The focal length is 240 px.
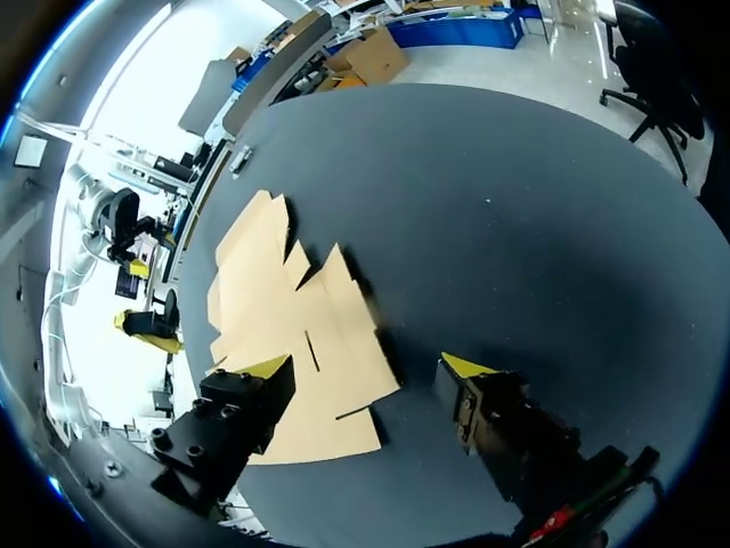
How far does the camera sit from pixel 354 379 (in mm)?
188

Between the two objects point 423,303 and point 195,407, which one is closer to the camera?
point 195,407

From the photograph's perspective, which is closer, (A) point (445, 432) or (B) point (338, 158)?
(A) point (445, 432)

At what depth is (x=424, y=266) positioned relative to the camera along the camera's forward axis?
180 mm

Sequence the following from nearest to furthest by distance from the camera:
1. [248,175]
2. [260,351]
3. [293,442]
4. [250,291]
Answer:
1. [293,442]
2. [260,351]
3. [250,291]
4. [248,175]

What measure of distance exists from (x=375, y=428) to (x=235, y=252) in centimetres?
35.7

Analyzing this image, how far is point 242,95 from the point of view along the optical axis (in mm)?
1147

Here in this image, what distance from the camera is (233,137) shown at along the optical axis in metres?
1.345

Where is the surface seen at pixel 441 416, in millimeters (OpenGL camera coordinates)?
(52, -99, -142)

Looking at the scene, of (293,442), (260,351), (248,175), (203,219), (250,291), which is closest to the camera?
(293,442)

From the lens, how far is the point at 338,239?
239 mm

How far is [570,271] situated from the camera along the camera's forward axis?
0.381ft

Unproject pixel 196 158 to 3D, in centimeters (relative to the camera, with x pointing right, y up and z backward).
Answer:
(-102.7, 69.8, -104.8)

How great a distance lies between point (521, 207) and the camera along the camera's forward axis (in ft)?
0.475

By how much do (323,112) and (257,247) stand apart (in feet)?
0.838

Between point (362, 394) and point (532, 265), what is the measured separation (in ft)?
0.530

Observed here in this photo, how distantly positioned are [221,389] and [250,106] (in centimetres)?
194.3

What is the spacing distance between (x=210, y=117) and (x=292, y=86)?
103.8 centimetres

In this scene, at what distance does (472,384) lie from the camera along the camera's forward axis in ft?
0.246

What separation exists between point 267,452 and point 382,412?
0.195 m

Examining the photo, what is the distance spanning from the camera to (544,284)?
12.6 cm

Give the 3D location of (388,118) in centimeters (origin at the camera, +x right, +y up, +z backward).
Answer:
(2.5, 18.9, -24.7)

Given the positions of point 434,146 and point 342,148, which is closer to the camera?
point 434,146
